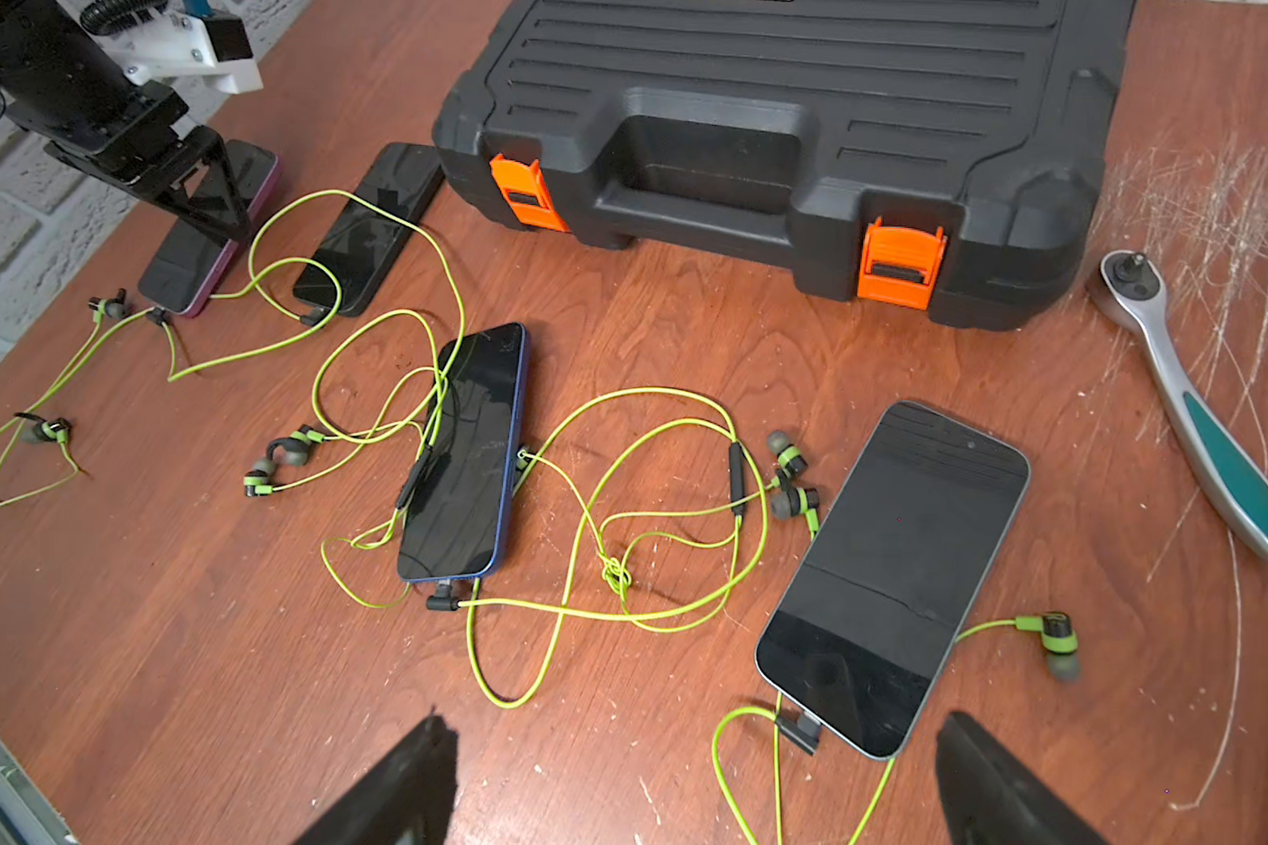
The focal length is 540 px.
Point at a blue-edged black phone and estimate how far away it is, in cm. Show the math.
Pixel: (460, 501)
Edges: (446, 579), (491, 329)
Apparent size = √((491 - 446)² + (579 - 329)²) = 254 px
True size ≈ 14.2 cm
Depth = focal length · true size / apparent size = 540 · 14.2 / 254 = 30.2 cm
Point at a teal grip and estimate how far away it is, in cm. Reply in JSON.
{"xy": [1251, 491], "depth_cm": 22.5}
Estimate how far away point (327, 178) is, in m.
0.447
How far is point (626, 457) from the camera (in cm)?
29.9
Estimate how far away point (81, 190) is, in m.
0.500
